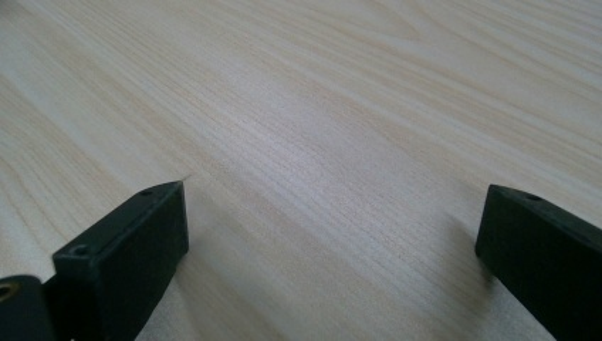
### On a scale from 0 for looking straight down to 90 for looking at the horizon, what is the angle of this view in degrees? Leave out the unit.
27

